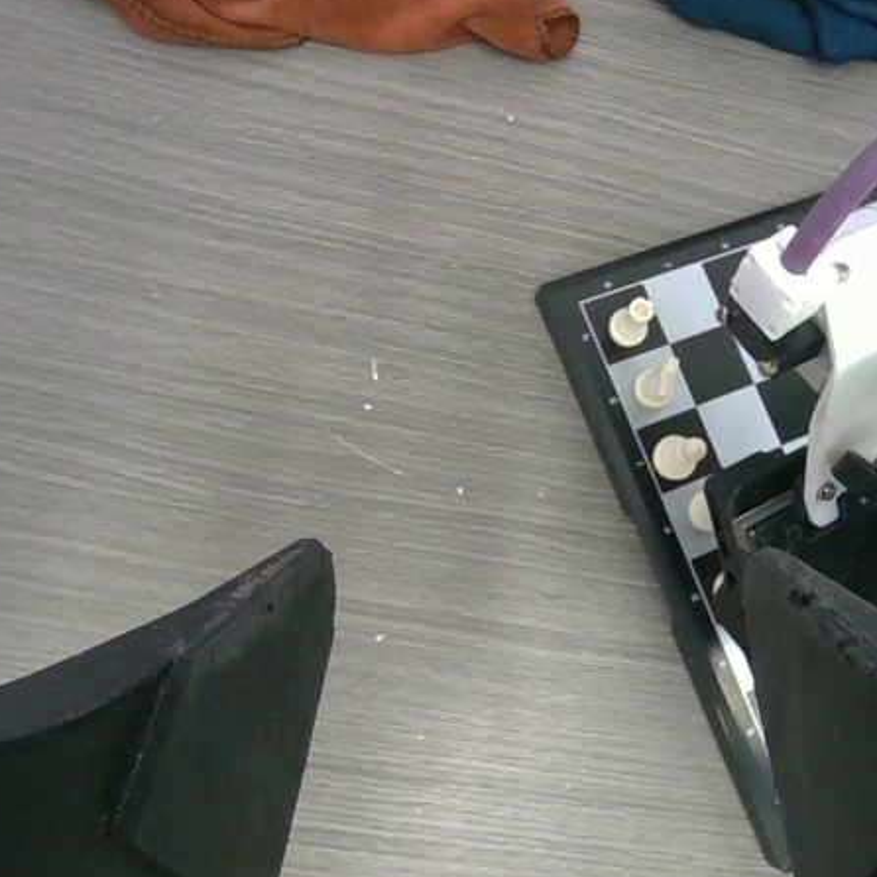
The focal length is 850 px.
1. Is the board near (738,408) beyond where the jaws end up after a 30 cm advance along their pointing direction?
no
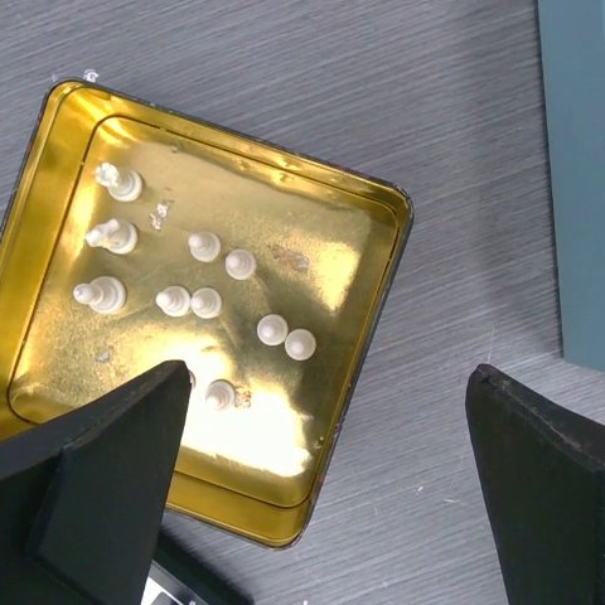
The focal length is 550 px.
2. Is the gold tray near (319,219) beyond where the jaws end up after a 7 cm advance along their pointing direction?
yes
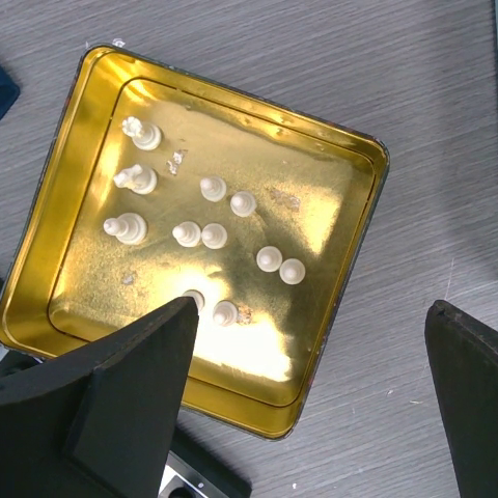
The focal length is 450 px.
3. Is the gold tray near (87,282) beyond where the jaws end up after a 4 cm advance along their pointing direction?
yes
